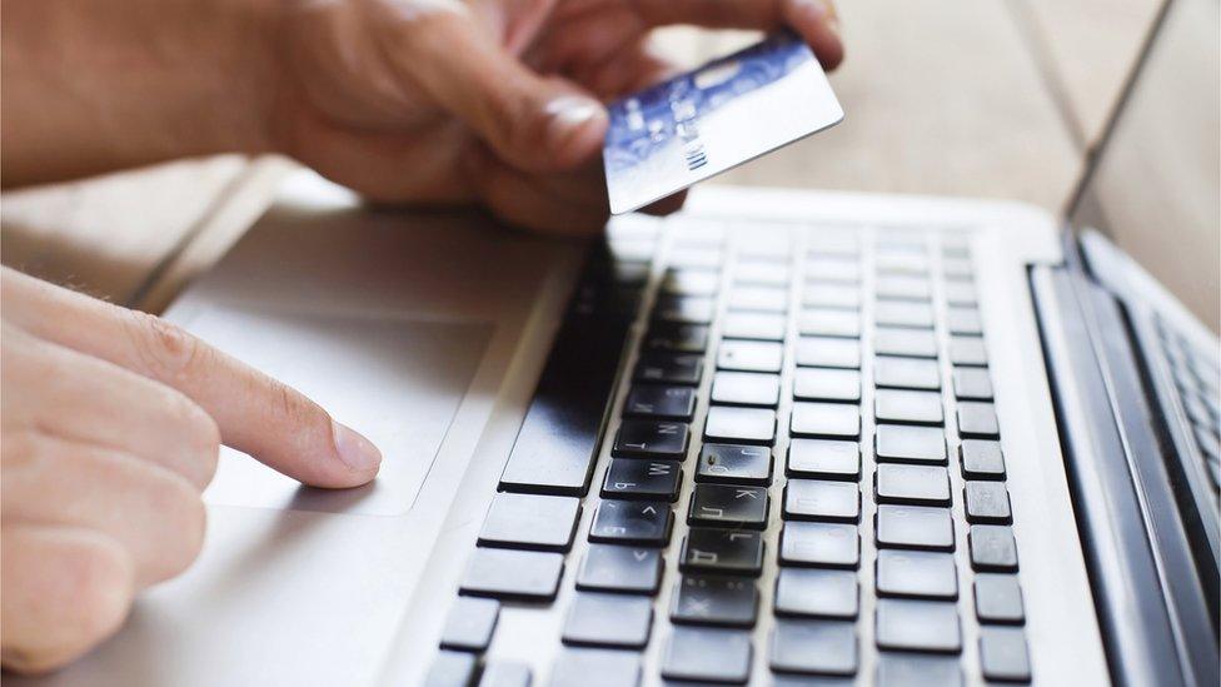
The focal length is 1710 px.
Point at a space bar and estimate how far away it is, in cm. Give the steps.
Pixel: (571, 398)
Opposite edges: (538, 491), (598, 260)
Apparent span = √((598 − 538)² + (491 − 260)²) = 239 px
True span ≈ 6.5 cm
Distance from the camera = focal length × true span / apparent span = 1710 × 6.5 / 239 = 46.5 cm
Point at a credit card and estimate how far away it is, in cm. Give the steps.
Pixel: (714, 119)
Opposite edges: (607, 169), (822, 71)
Apparent span = √((822 − 607)² + (169 − 71)²) = 236 px
True span ≈ 7.0 cm
Distance from the camera = focal length × true span / apparent span = 1710 × 7.0 / 236 = 50.7 cm
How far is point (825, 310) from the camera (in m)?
0.515
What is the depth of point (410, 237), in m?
0.569
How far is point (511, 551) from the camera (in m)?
0.413
